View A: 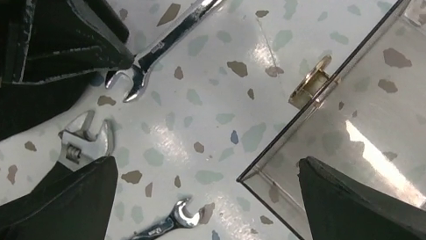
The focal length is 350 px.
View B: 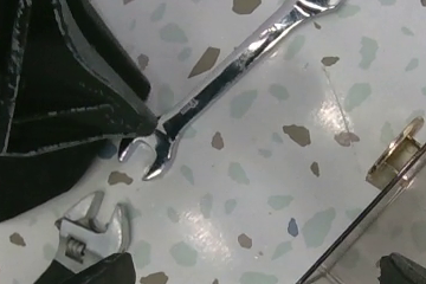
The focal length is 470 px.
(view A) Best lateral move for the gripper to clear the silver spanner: right.
